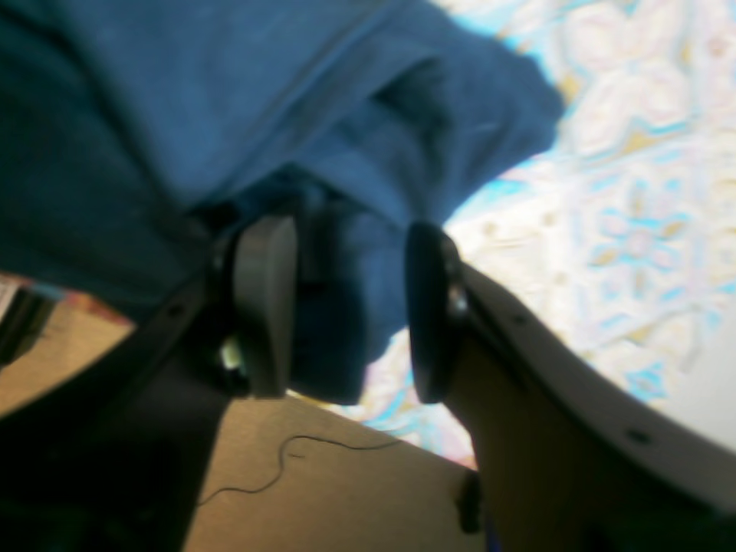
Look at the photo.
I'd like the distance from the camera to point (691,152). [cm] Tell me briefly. From where the picture was taken, point (691,152) is about 23.9 cm away.
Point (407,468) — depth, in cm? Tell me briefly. The estimated depth of point (407,468) from the camera is 103.9 cm.
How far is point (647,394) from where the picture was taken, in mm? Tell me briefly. Measured from the camera, point (647,394) is 273 mm away.
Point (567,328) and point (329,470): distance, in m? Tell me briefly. Measured in 3D, the distance from point (567,328) to point (329,470) is 0.882 m.
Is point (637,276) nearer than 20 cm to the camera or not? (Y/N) N
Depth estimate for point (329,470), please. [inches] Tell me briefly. The distance from the camera to point (329,470) is 38.8 in.
